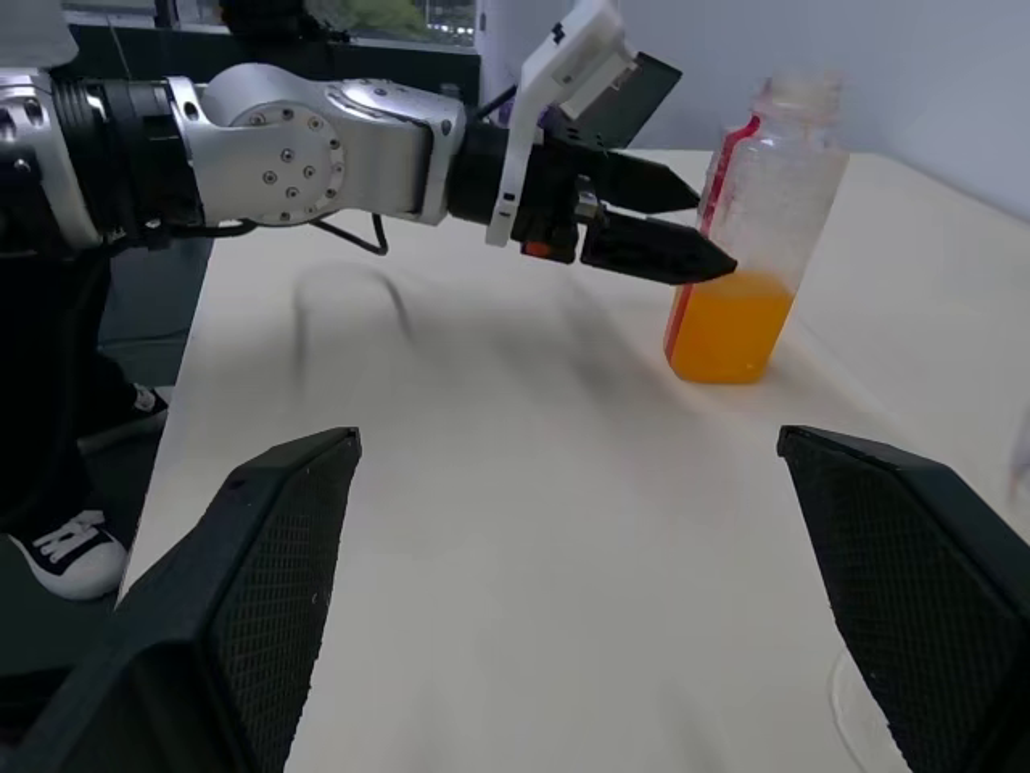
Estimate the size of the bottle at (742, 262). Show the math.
Real size ≈ 15.6 cm
Opposite edges: (698, 383), (809, 80)
Apparent size = sqrt((809 - 698)^2 + (383 - 80)^2) = 323 px
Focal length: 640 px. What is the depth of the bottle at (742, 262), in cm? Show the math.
Depth = focal length * real size / apparent size = 640 * 15.6 / 323 = 30.9 cm
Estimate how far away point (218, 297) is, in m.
0.388
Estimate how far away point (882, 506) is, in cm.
7.7
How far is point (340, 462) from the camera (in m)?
0.096
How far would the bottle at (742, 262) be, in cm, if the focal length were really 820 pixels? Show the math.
Depth = focal length * real size / apparent size = 820 * 15.6 / 323 = 39.6 cm
